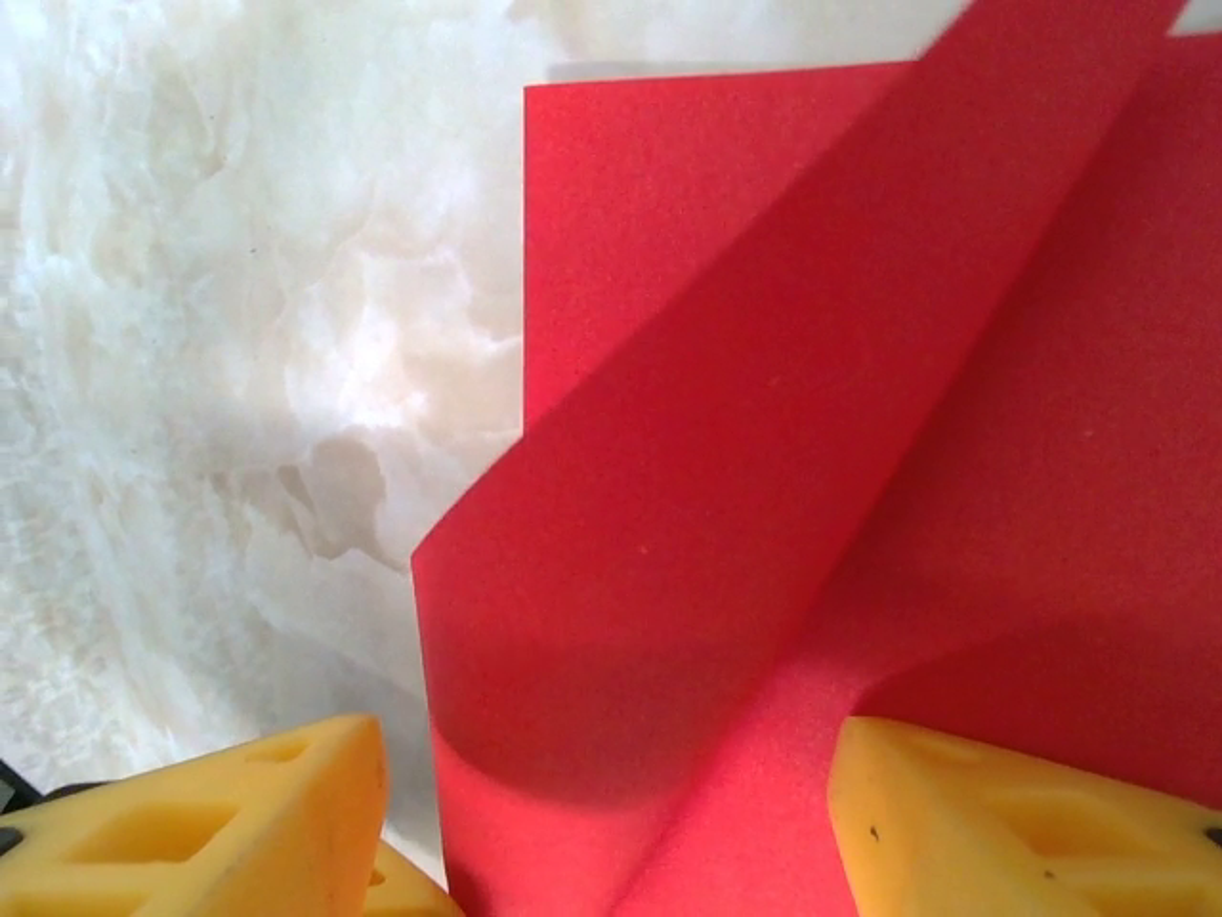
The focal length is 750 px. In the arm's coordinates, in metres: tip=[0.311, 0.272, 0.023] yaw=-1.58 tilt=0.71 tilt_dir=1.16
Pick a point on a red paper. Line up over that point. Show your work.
Red paper: pixel (757, 314)
Going straight down, the gripper lands at: (682, 702)
Gap right in the image ≈ 0.011 m
Gap up in the image ≈ 0.053 m
Image right, in the arm's axes = (cos(yaw), sin(yaw)) = (cos(-1.58), sin(-1.58)) = (-0.009, -1.000)
Image up, in the arm's axes = (-sin(yaw), cos(yaw)) = (1.000, -0.009)
Move = gap right × image right + gap up × image up = 0.011 × (-0.009, -1.000) + 0.053 × (1.000, -0.009) = (0.053, -0.011) m
Goal = tip + move = (0.311, 0.272) + (0.053, -0.011) = (0.364, 0.261) m
Length of the move = √(0.053² + (-0.011)²) = 0.054 m
Already lined up (within 0.02 m)? 0.054 ≥ 0.02, so no
